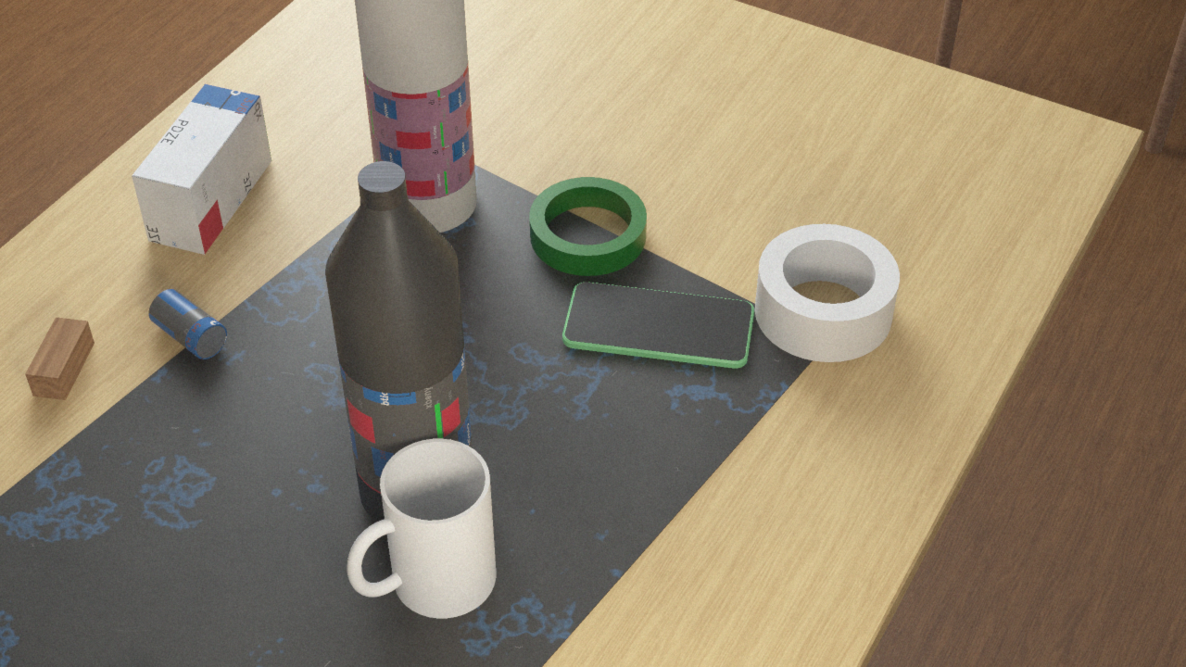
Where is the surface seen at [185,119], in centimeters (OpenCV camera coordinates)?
(-35.7, -18.7, 147.7)

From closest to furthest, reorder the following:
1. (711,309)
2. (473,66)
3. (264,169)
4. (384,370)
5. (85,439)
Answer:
1. (384,370)
2. (85,439)
3. (711,309)
4. (264,169)
5. (473,66)

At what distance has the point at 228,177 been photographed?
147.8 cm

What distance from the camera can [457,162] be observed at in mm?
1446

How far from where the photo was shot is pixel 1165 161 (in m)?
2.76

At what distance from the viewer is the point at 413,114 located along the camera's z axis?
1.39m

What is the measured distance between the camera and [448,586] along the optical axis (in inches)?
46.44

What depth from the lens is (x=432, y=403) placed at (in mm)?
1164

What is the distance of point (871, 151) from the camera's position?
1.57 meters

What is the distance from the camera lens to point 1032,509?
2.26 metres

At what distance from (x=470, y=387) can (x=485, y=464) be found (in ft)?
0.67

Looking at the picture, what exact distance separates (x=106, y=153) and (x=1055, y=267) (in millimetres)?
1793

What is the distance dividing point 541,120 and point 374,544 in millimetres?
512

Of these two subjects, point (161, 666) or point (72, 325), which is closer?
point (161, 666)

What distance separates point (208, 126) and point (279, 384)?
261mm

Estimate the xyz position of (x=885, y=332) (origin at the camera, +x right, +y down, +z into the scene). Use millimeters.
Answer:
(241, -1, 1390)

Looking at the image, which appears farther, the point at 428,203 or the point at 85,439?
the point at 428,203
